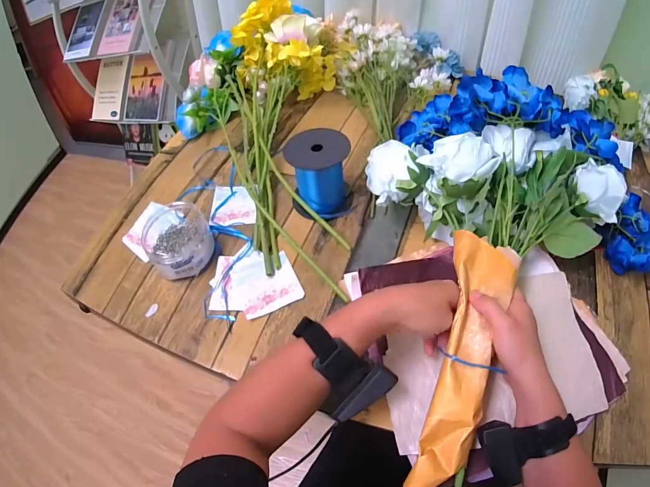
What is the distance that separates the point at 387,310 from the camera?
33.0 cm

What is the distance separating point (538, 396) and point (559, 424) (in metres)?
0.036

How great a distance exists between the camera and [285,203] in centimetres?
56.9

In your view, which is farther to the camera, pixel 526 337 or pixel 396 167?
pixel 396 167

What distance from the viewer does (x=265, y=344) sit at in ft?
1.425

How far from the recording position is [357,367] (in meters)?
0.334

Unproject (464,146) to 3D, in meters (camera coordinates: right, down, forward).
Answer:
(0.153, -0.110, 0.398)

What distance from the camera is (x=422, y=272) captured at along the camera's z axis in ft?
1.507

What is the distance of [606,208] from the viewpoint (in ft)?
1.221

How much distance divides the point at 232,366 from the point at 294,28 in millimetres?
605

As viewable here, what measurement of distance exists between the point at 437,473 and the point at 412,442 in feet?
0.184

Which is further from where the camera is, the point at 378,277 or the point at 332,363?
the point at 378,277

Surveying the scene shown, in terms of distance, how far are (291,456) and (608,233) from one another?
0.971m

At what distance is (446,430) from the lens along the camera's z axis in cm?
30.8

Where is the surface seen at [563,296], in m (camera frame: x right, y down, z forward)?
(0.299, 0.069, 0.412)

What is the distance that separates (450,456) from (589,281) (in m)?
0.326

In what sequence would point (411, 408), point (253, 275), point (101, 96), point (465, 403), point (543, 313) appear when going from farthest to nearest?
point (101, 96), point (253, 275), point (543, 313), point (411, 408), point (465, 403)

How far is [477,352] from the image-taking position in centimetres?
32.9

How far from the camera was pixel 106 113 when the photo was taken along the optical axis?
1152mm

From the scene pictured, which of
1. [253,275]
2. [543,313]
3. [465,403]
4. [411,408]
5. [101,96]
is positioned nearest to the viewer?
[465,403]

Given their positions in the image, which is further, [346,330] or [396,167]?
[396,167]

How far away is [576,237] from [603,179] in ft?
0.279

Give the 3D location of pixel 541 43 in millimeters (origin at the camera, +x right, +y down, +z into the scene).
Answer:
(455, -460, 666)
